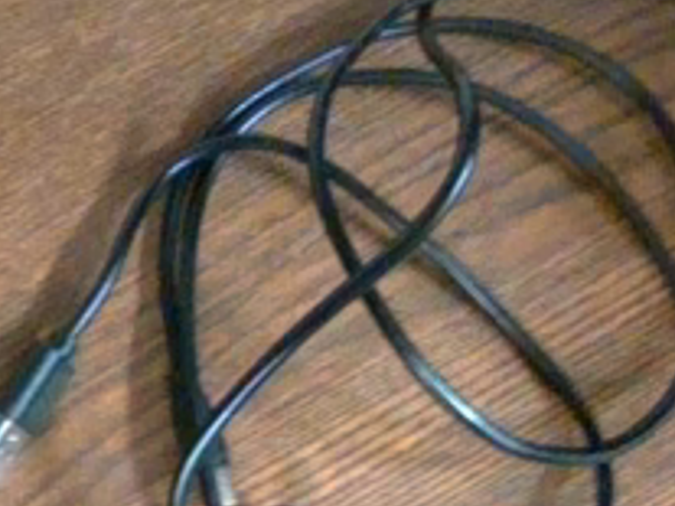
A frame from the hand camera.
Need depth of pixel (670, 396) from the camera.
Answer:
9.2 inches.
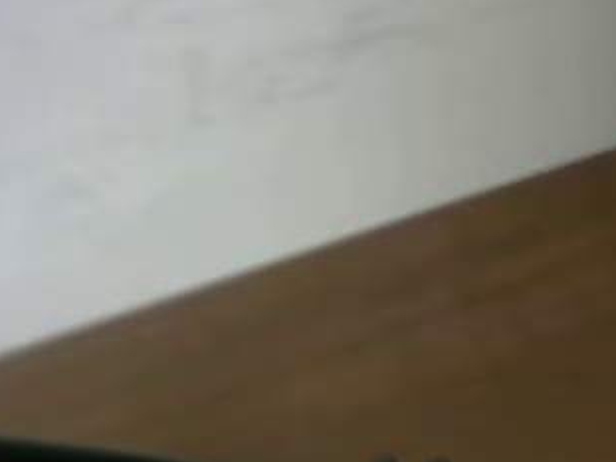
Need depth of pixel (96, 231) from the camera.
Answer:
17.4 inches.
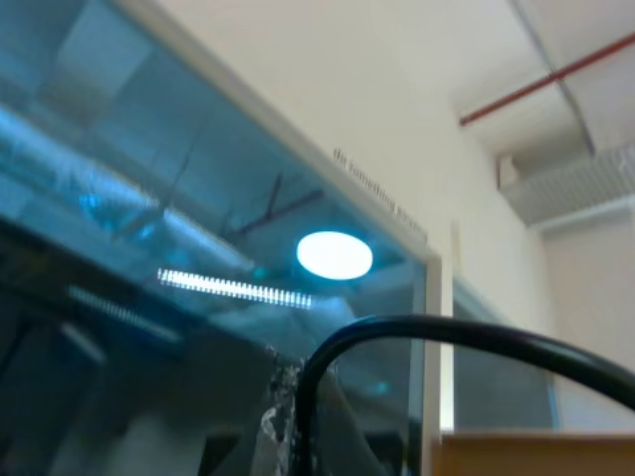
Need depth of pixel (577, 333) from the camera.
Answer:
78.9 inches.
